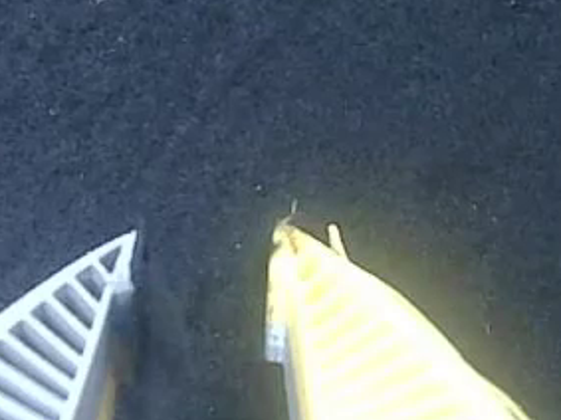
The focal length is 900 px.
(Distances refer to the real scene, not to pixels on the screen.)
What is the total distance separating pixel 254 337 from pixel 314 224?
0.088 ft

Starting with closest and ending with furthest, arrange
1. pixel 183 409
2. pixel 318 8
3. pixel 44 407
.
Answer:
pixel 44 407, pixel 183 409, pixel 318 8

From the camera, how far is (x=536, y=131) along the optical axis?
0.21 meters

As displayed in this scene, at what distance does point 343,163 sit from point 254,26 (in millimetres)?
38

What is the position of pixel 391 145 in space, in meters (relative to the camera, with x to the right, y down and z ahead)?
(0.024, -0.014, 0.198)

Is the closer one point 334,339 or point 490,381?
point 334,339

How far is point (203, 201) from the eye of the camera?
18.6 cm

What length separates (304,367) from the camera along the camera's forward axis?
0.353ft

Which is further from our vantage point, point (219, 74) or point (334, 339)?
point (219, 74)

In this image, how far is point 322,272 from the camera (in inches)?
4.89

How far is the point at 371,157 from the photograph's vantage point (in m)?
0.20

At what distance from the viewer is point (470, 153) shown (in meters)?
0.20

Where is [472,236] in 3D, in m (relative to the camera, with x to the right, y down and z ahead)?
(0.041, 0.006, 0.194)

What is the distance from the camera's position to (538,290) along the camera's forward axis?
19.2 centimetres

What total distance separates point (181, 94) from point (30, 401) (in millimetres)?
104

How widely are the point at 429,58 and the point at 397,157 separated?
0.090ft

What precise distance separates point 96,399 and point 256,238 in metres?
0.08

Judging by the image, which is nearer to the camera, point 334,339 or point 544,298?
point 334,339

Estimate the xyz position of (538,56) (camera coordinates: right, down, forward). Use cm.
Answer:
(6.1, -3.6, 21.4)

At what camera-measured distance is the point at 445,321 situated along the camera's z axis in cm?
18.6

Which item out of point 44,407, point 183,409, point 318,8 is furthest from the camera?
point 318,8

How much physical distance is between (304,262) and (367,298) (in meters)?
0.02

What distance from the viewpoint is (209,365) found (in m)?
0.17
